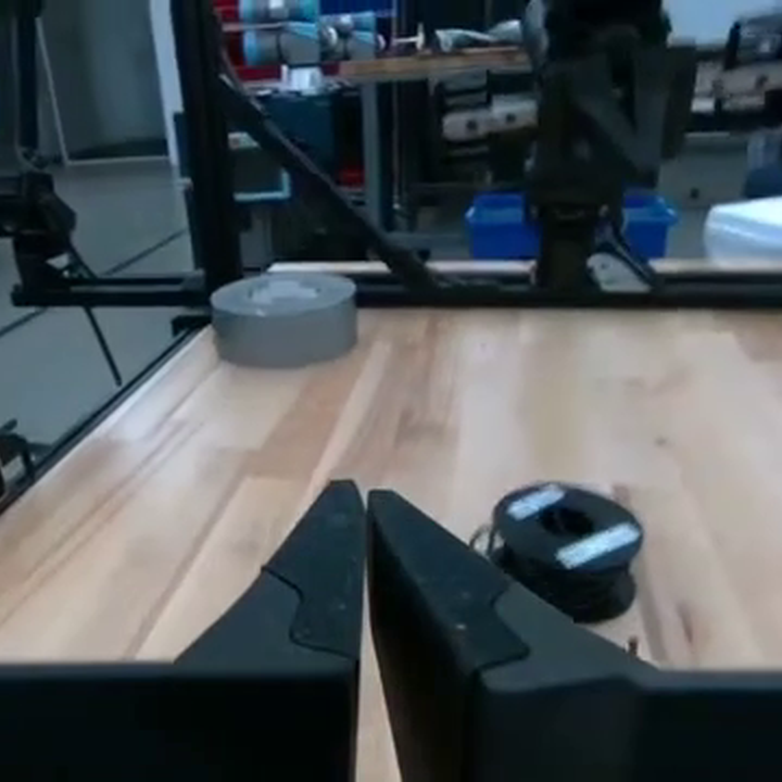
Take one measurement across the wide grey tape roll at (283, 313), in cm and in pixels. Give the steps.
Physical size ~ 12.7 cm
Edge pixels: (213, 320), (355, 320)
Size in the image = 355 - 213 = 142 px
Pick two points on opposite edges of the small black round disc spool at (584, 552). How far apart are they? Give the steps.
Physical size ~ 7.2 cm
Edge pixels: (504, 498), (635, 587)
Size in the image = sqrt((635 - 504)**2 + (587 - 498)**2) = 158 px
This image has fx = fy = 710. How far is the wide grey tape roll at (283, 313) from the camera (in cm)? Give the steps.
Depth = focal length * physical size / size in the image = 710 * 12.7 / 142 = 63.5 cm
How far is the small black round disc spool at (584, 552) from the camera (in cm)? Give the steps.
Depth = focal length * physical size / size in the image = 710 * 7.2 / 158 = 32.4 cm
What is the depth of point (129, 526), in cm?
41.6
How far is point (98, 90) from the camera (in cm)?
548.7
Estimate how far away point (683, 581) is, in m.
0.337
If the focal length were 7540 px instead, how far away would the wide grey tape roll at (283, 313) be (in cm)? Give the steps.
Depth = focal length * physical size / size in the image = 7540 * 12.7 / 142 = 674.4 cm
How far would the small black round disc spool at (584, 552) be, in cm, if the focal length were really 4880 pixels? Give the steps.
Depth = focal length * physical size / size in the image = 4880 * 7.2 / 158 = 222.4 cm
